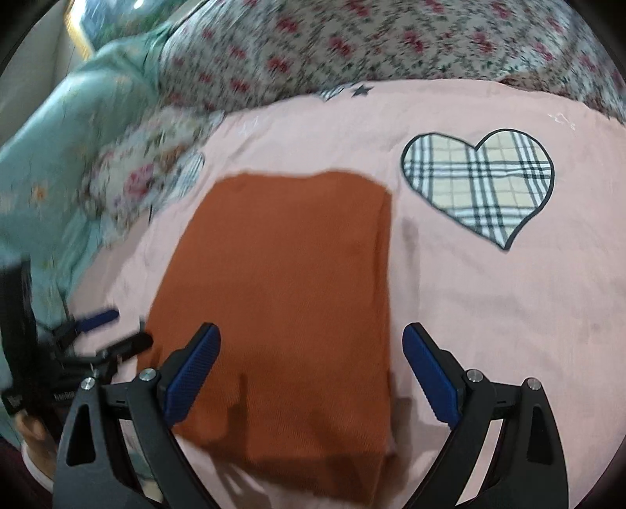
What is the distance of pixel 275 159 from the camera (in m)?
0.362

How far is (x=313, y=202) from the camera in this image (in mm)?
226

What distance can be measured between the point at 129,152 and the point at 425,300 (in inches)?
28.20

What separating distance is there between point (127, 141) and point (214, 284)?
0.616 metres

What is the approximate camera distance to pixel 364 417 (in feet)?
0.363

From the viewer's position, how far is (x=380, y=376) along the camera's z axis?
0.122 m

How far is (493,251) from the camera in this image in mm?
162

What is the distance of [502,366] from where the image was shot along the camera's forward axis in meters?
0.108

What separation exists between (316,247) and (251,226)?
79 millimetres

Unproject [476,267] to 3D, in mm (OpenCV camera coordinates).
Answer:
(136, 8, 163)

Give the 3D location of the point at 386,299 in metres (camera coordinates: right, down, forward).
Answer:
(0.049, 0.027, 0.150)

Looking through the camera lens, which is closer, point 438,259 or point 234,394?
point 234,394

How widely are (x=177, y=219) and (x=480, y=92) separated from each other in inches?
23.46

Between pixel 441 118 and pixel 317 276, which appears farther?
pixel 441 118

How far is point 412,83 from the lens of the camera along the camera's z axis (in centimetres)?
32.6

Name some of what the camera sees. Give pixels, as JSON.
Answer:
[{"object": "teal quilt", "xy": [50, 156]}]

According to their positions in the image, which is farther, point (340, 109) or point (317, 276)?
point (340, 109)

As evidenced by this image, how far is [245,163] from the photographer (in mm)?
392
